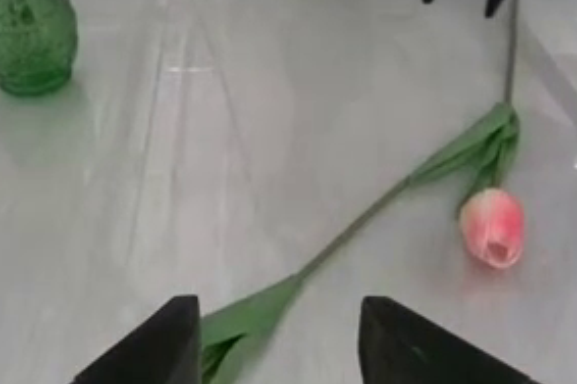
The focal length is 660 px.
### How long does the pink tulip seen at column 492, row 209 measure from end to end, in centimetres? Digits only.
4.2

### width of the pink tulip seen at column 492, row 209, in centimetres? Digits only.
3.0

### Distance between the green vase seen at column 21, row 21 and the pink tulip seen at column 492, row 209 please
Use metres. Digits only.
0.309

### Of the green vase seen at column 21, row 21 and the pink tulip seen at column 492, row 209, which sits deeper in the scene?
green vase

